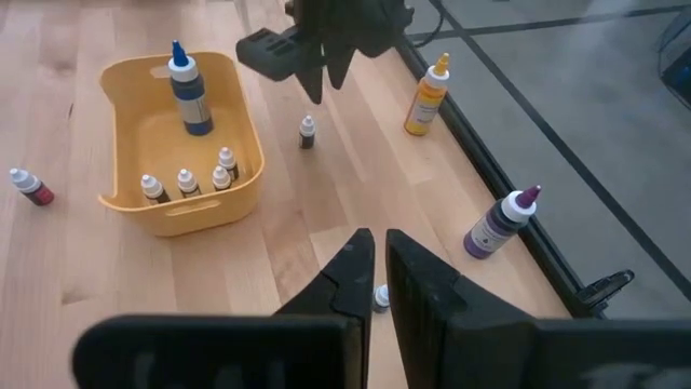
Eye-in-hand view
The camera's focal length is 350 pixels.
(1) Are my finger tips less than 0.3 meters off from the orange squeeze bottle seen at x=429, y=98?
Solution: No.
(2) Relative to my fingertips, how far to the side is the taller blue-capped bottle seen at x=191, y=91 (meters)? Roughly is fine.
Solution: 0.18 meters to the left or so.
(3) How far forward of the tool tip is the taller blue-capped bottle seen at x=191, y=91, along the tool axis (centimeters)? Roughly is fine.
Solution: That'd be 31 centimeters.
